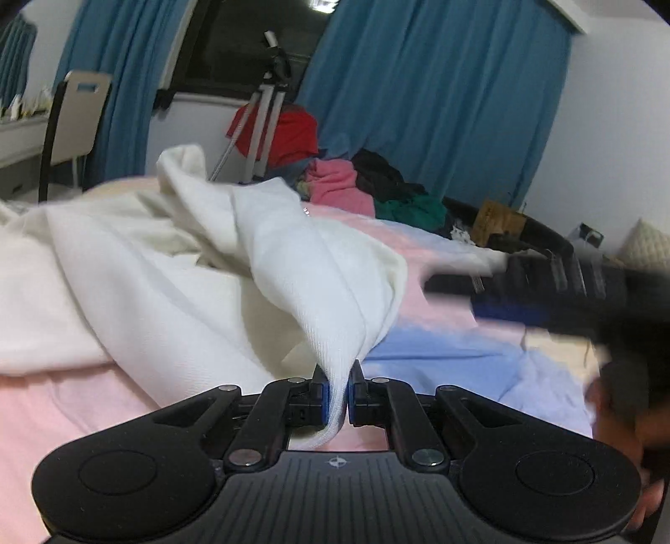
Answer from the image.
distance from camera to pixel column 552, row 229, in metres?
1.6 m
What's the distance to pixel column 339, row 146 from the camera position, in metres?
1.5 m
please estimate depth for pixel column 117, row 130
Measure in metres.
1.2 m
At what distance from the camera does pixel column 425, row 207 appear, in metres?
1.4 m
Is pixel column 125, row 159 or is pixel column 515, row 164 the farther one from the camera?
pixel column 515, row 164
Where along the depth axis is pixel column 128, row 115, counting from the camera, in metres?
1.2 m
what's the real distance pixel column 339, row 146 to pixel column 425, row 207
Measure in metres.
0.6 m
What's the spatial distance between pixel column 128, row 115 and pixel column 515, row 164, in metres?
2.4 m
